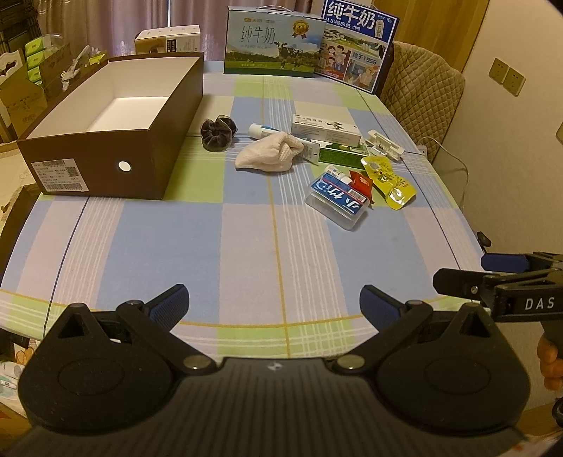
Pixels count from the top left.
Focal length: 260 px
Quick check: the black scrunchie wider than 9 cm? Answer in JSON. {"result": false}
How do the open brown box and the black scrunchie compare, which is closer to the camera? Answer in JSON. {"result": "open brown box"}
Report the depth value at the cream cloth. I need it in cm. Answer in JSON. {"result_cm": 36.5}
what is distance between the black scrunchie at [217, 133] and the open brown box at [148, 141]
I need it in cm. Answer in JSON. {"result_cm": 17.7}
